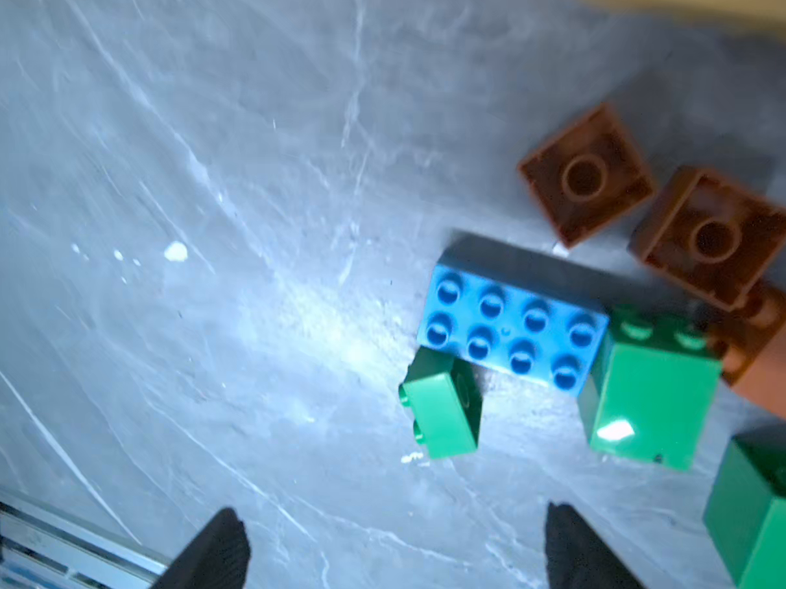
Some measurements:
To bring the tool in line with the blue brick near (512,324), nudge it right.
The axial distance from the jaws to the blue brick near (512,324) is 0.07m.
